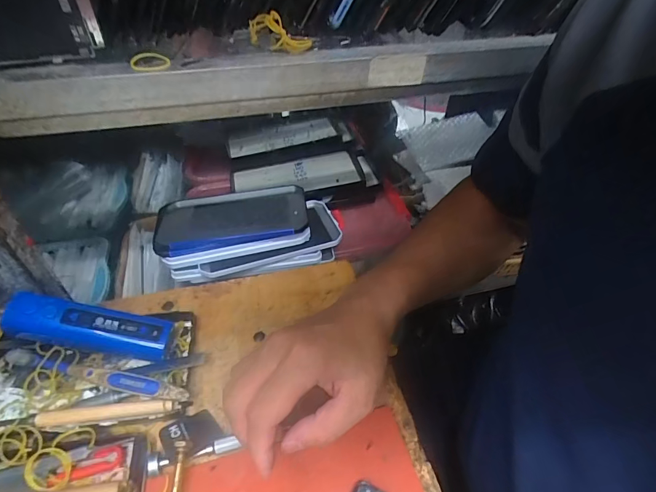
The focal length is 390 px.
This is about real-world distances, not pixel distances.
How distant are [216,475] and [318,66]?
0.323 metres

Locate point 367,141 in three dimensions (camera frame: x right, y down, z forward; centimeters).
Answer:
(7.4, -19.4, 72.0)

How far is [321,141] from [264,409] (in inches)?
18.03

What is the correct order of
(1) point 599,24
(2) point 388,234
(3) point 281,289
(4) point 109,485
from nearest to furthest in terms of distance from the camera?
(1) point 599,24
(4) point 109,485
(3) point 281,289
(2) point 388,234

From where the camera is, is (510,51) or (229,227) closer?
(510,51)

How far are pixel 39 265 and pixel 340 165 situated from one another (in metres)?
0.398

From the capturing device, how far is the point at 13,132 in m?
0.282

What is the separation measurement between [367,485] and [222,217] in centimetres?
31.5

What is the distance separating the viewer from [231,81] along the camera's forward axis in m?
0.295

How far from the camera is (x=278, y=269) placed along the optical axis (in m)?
0.474

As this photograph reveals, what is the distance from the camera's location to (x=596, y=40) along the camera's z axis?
223 mm

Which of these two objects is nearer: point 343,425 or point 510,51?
point 343,425

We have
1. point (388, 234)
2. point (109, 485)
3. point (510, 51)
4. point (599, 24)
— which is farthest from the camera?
point (388, 234)

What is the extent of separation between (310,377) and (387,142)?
0.580 meters

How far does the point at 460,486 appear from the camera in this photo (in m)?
0.383

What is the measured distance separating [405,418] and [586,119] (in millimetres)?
261

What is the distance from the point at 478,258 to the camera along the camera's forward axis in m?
0.390

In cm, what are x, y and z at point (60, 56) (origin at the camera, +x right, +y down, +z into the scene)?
(-19.5, -13.8, 28.3)

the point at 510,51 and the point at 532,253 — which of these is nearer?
the point at 532,253

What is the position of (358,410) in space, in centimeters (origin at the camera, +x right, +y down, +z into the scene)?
(2.0, 11.1, 26.3)

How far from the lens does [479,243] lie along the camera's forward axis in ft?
1.288

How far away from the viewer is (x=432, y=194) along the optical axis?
675mm

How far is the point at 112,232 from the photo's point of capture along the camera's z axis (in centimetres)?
62.5
